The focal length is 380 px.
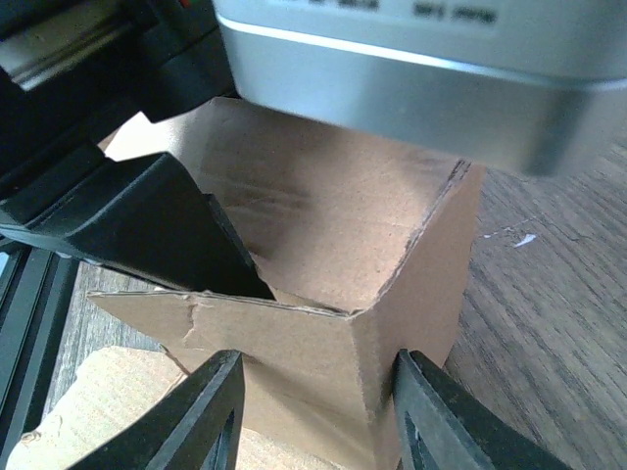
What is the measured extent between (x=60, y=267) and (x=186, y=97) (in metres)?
0.265

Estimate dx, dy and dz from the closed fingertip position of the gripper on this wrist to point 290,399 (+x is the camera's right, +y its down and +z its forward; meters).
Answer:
(-0.007, 0.011, 0.009)

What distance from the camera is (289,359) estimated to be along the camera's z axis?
84mm

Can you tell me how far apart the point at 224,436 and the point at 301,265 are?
43 mm

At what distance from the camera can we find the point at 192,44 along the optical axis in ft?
0.206

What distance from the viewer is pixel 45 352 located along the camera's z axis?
224 millimetres

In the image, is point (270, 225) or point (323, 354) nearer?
point (323, 354)

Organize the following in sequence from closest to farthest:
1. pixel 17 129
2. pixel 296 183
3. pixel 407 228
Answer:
pixel 17 129, pixel 407 228, pixel 296 183

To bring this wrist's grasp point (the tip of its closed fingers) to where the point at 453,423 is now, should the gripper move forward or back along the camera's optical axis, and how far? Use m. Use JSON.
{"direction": "back", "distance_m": 0.033}

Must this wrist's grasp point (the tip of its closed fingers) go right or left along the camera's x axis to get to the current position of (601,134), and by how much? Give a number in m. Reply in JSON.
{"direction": "right", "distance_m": 0.023}

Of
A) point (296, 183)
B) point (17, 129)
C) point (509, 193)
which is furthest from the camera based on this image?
point (509, 193)

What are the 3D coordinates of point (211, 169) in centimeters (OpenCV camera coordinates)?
(-2.9, -1.9, 11.2)

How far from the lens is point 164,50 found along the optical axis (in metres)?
0.061

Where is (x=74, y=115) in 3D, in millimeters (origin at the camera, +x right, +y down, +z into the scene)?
(-39, -20, 63)

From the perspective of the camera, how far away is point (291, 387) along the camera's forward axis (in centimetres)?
9.7

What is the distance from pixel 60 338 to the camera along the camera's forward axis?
22.9 cm

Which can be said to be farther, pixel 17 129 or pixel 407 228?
pixel 407 228

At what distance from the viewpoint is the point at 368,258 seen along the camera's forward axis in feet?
0.258

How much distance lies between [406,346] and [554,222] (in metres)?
0.140

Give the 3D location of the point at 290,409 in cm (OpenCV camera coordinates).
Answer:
(-0.6, 5.1, 11.2)

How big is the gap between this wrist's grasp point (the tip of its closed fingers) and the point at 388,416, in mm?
23

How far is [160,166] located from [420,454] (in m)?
0.078

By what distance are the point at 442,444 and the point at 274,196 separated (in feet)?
0.219

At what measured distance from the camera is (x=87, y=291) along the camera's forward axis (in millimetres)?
250

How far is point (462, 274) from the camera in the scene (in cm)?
12.9

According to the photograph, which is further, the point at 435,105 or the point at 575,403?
the point at 575,403

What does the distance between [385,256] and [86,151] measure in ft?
0.196
